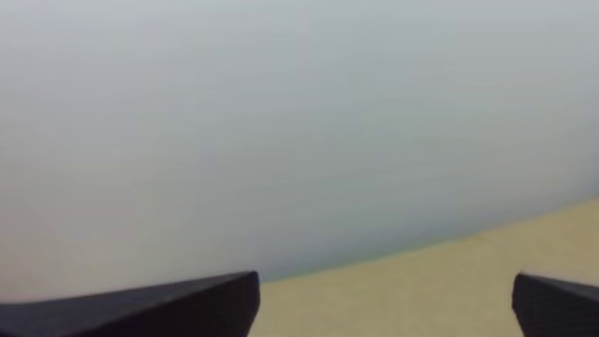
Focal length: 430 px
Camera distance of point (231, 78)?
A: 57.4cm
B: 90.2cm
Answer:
A
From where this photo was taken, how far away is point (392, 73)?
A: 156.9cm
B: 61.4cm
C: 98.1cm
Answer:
B
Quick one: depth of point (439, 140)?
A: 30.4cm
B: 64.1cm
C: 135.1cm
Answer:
B
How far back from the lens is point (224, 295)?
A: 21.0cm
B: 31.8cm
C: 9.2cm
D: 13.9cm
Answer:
C
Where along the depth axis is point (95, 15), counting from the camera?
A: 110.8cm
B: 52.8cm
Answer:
B
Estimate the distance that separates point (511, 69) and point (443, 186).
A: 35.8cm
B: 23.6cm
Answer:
B
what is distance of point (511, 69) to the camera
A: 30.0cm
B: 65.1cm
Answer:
B
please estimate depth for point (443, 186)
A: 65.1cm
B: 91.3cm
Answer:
A
